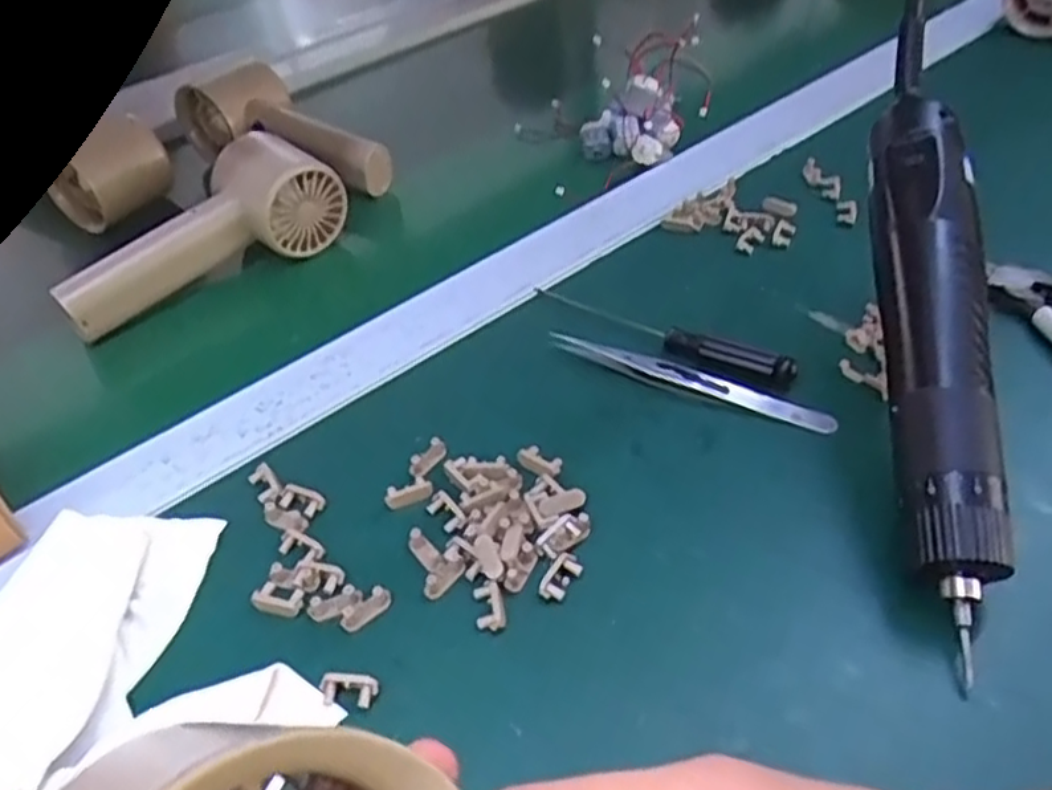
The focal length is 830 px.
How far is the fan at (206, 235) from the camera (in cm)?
45.9
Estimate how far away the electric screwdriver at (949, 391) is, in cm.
30.9
